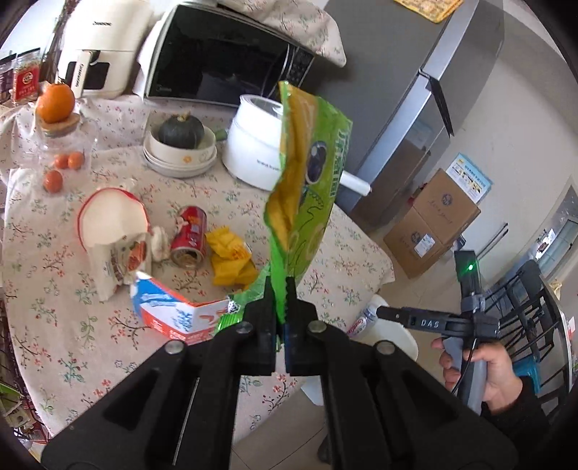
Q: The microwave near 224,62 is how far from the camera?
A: 43.3 cm
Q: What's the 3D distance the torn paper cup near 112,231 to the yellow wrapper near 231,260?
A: 18.6 cm
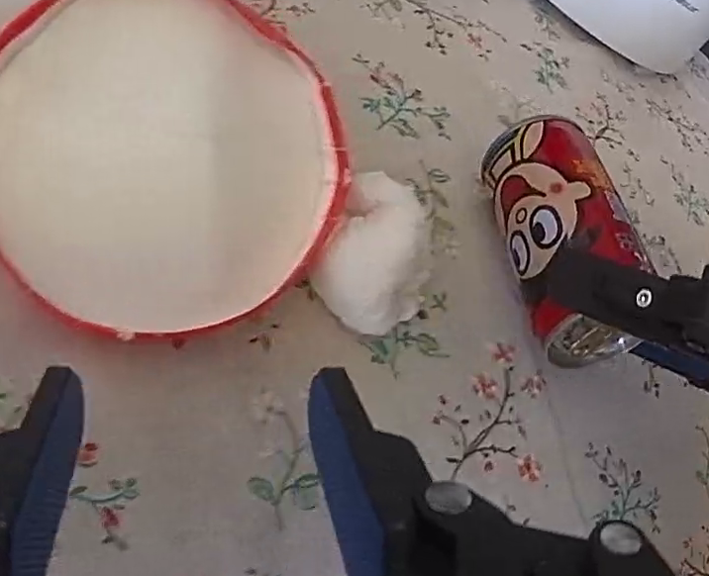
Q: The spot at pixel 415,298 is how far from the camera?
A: 20.7 cm
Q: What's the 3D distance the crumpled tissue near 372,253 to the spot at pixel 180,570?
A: 10.7 cm
